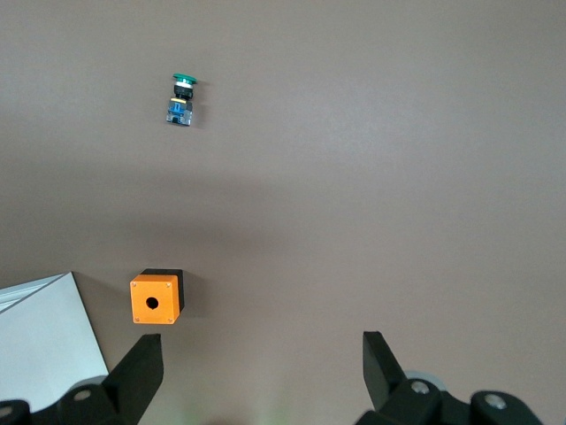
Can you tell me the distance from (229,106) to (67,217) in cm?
36.0

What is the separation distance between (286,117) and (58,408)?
539mm

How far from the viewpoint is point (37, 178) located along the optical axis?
610 millimetres

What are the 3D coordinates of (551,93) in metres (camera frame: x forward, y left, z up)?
(0.571, -0.448, 0.203)

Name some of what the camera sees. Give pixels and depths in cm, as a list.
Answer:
- green-capped button (181, 99): 55.0 cm
- cabinet (35, 340): 51.8 cm

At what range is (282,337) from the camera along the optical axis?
2.181 feet

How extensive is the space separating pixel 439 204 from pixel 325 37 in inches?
13.69

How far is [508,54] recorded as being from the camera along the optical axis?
0.56 meters

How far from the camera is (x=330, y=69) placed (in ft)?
1.87

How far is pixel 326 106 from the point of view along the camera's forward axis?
581mm

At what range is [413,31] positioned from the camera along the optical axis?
0.56 metres

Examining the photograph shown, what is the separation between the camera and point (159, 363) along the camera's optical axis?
0.15 meters

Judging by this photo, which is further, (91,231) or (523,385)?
(523,385)

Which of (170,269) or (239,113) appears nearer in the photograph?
(239,113)

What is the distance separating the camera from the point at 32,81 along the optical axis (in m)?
0.58

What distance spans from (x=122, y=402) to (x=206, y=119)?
0.53 m

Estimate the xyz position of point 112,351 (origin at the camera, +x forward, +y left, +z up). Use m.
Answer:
(0.674, 0.342, -0.274)

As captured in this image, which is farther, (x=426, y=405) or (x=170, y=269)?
(x=170, y=269)
